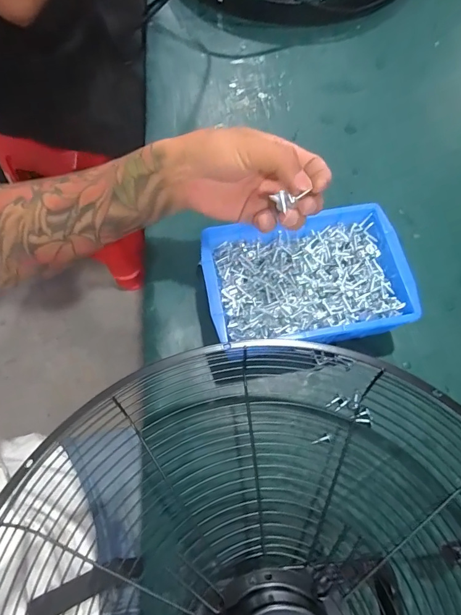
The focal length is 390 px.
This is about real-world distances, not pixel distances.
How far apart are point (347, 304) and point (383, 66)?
416 millimetres

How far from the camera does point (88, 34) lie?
2.273ft

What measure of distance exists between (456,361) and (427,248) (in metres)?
0.14

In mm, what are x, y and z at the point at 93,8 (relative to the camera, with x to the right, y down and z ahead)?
(-234, -510, 674)

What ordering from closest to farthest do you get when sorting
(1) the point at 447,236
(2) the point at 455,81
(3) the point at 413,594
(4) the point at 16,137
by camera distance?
1. (3) the point at 413,594
2. (1) the point at 447,236
3. (2) the point at 455,81
4. (4) the point at 16,137

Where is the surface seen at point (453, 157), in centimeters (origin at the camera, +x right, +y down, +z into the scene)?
(29.5, -19.8, 52.3)

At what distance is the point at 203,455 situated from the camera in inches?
14.76

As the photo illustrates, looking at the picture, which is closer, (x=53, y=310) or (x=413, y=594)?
(x=413, y=594)

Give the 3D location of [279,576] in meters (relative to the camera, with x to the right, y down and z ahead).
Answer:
(0.037, 0.205, 0.293)

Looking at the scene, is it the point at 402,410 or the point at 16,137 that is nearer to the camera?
the point at 402,410

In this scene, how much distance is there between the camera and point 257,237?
0.42 metres

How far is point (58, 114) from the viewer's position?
0.88 m

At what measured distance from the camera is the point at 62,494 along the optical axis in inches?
17.40

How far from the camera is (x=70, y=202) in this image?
0.35m

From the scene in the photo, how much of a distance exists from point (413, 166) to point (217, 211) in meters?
0.31

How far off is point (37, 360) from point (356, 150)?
1062mm

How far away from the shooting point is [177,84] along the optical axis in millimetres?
566

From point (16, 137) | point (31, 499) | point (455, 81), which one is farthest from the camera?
point (16, 137)

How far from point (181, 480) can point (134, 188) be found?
0.27 metres

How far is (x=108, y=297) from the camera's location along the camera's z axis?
124.2 centimetres

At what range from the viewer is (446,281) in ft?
1.51

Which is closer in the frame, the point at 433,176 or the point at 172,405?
the point at 172,405

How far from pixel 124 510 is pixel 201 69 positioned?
0.61 metres
